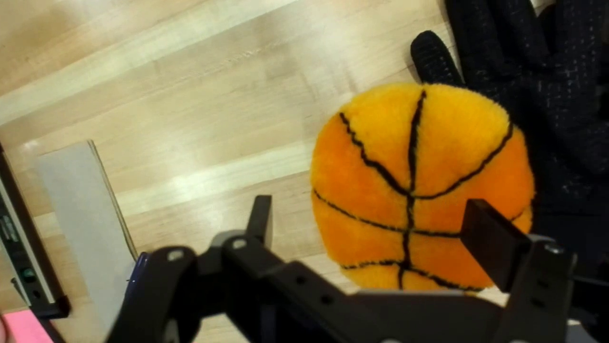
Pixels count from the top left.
How far is it from pixel (530, 25) over to pixel (166, 321)? Report lengths in inches.
=> 9.8 inches
How far is it from pixel (20, 306) over to pixel (132, 258)? Report lengths in inches.
=> 7.6 inches
How far is it from pixel (393, 256) over to pixel (95, 211)? Report lengths in inches.
=> 12.5 inches
